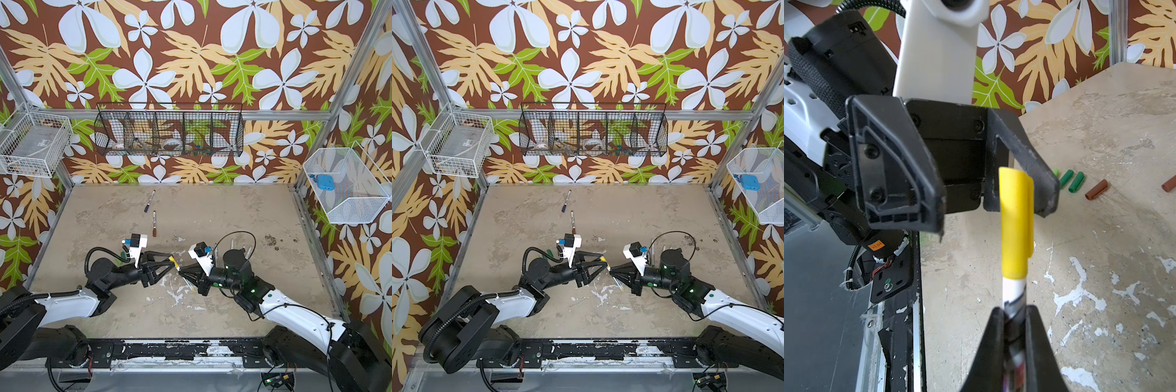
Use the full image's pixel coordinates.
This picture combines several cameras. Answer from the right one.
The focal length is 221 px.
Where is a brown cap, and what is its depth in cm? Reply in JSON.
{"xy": [1097, 189], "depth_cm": 35.8}
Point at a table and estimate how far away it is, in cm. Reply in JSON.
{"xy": [1173, 238], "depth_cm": 27.5}
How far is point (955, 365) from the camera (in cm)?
26.1
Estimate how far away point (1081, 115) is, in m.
0.551
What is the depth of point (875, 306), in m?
0.356
